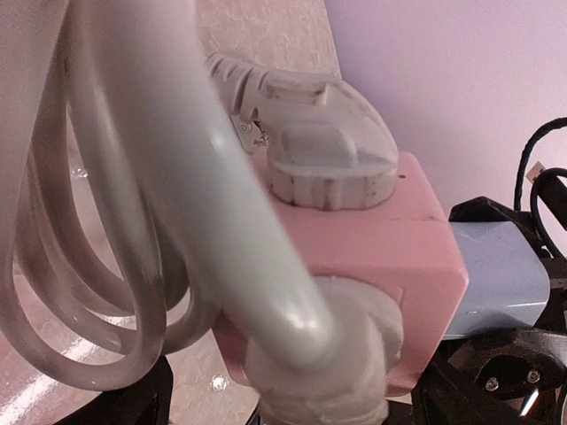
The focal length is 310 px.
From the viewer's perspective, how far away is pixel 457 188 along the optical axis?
64.0 cm

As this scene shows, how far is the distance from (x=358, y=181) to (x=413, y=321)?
33 mm

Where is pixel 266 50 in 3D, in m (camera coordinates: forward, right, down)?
(0.333, -0.021, -0.191)

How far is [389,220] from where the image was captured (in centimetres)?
6.6

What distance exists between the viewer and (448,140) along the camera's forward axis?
60.6 centimetres

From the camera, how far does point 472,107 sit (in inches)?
21.76

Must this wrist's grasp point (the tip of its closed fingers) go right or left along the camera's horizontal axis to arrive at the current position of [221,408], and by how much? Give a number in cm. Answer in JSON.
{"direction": "left", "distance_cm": 6.2}

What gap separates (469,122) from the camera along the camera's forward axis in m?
0.57

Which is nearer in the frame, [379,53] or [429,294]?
[429,294]

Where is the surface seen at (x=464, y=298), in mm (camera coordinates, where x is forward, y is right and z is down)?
(76, 51, 24)

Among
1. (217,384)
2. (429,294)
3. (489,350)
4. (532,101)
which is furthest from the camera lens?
(532,101)

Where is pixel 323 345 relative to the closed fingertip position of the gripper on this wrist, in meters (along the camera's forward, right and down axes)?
(-0.046, 0.005, -0.029)

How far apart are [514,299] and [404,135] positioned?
25.15 inches

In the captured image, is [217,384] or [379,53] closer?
[217,384]

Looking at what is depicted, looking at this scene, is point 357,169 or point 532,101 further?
point 532,101

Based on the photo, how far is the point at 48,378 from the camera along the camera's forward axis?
0.407ft

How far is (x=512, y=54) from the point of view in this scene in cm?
46.4

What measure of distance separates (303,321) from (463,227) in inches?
3.09

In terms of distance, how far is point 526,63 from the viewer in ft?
1.50

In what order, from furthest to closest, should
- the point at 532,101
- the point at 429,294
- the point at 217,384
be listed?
the point at 532,101 → the point at 217,384 → the point at 429,294

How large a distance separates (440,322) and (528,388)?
4.26 inches

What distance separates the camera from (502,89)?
0.51 metres

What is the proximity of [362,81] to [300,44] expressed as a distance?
26.7 centimetres

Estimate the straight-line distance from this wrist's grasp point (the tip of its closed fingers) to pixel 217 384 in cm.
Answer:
20.4

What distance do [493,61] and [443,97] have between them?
143 mm

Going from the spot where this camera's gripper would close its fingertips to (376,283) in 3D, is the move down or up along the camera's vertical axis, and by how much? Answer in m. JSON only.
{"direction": "up", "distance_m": 0.037}

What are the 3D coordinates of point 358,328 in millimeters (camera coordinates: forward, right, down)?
(51, 13, 20)
